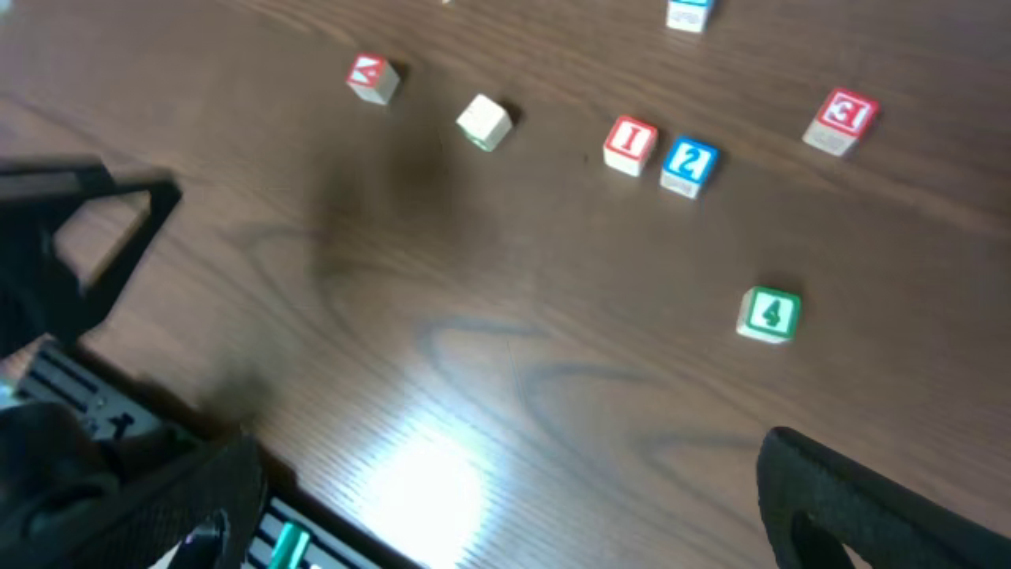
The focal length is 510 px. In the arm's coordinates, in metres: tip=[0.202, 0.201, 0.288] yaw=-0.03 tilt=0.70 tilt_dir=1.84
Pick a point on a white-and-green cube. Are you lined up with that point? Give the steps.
White-and-green cube: at (770, 307)
Going straight down, the gripper lands at: (601, 422)
Gap right in the picture ≈ 0.116 m
Gap up in the picture ≈ 0.076 m
Picture right, in the arm's axes = (cos(yaw), sin(yaw)) = (cos(-0.03), sin(-0.03)) = (1.000, -0.030)
Picture up, in the arm's axes = (-sin(yaw), cos(yaw)) = (0.030, 1.000)
Move = gap right × picture right + gap up × picture up = 0.116 × (1.000, -0.030) + 0.076 × (0.030, 1.000) = (0.118, 0.073) m
Target = tip + move = (0.202, 0.201) + (0.118, 0.073) = (0.320, 0.274) m
Distance to move = √(0.118² + 0.073²) = 0.139 m
Lined up (within 0.02 m)? 0.139 ≥ 0.02, so no
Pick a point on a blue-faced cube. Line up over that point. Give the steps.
Blue-faced cube: at (692, 157)
Going straight down, the gripper lands at: (601, 422)
Gap right in the picture ≈ 0.075 m
Gap up in the picture ≈ 0.187 m
Picture right, in the arm's axes = (cos(yaw), sin(yaw)) = (cos(-0.03), sin(-0.03)) = (1.000, -0.030)
Picture up, in the arm's axes = (-sin(yaw), cos(yaw)) = (0.030, 1.000)
Move = gap right × picture right + gap up × picture up = 0.075 × (1.000, -0.030) + 0.187 × (0.030, 1.000) = (0.081, 0.185) m
Target = tip + move = (0.202, 0.201) + (0.081, 0.185) = (0.283, 0.386) m
Distance to move = √(0.081² + 0.185²) = 0.202 m
Lined up to begin with (within 0.02 m)? 0.202 ≥ 0.02, so no
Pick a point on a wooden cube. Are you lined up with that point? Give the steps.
Wooden cube: at (373, 79)
Going straight down, the gripper lands at: (601, 422)
Gap right in the picture ≈ -0.182 m
Gap up in the picture ≈ 0.290 m
Picture right, in the arm's axes = (cos(yaw), sin(yaw)) = (cos(-0.03), sin(-0.03)) = (1.000, -0.030)
Picture up, in the arm's axes = (-sin(yaw), cos(yaw)) = (0.030, 1.000)
Move = gap right × picture right + gap up × picture up = -0.182 × (1.000, -0.030) + 0.290 × (0.030, 1.000) = (-0.173, 0.295) m
Target = tip + move = (0.202, 0.201) + (-0.173, 0.295) = (0.029, 0.496) m
Distance to move = √((-0.173)² + 0.295²) = 0.342 m
Lined up (within 0.02 m)? 0.342 ≥ 0.02, so no
